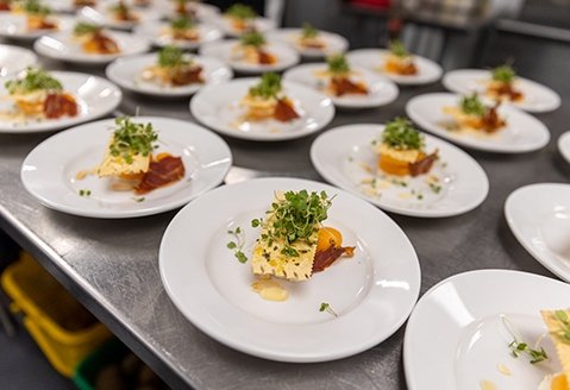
**Quick check: how far is the microgreen garnish near (x=294, y=219) from the appetizer portion near (x=296, y=237) (cm)?**
2 cm

**depth check: the microgreen garnish near (x=294, y=219) vs the point at (x=82, y=334), which is farther**
the point at (x=82, y=334)

**how about the point at (x=61, y=333), is it farther than 190 cm from the camera
(Y/N)**
N

**what depth is the white plate near (x=299, y=316) at
(in cm)**
60 cm

**Distance of the appetizer portion near (x=296, y=237) from the lens (cm)?**
65 cm

**Check whether the distance from the camera to the point at (x=330, y=264) is below 100 cm. (Y/N)**
Y

**What distance separates the point at (x=61, y=333) from the white plate near (x=299, y=316) (cm)?**
45 cm

